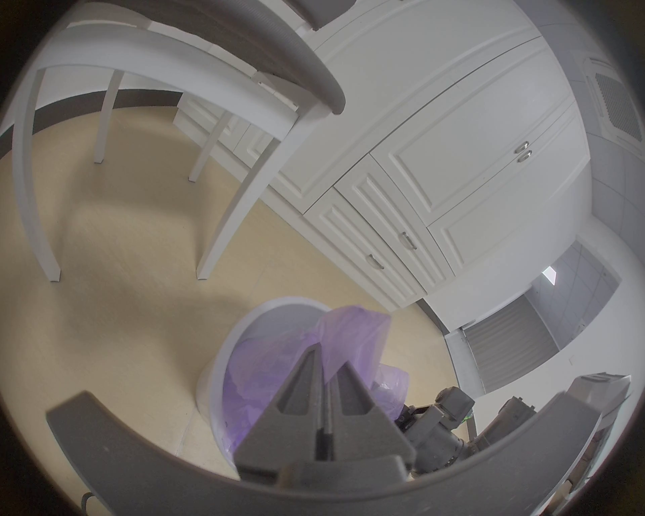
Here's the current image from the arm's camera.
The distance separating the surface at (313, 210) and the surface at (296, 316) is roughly 0.559 metres.
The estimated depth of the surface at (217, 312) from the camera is 0.343 metres.
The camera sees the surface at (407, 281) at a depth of 0.857 metres.
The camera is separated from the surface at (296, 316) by 0.232 metres.
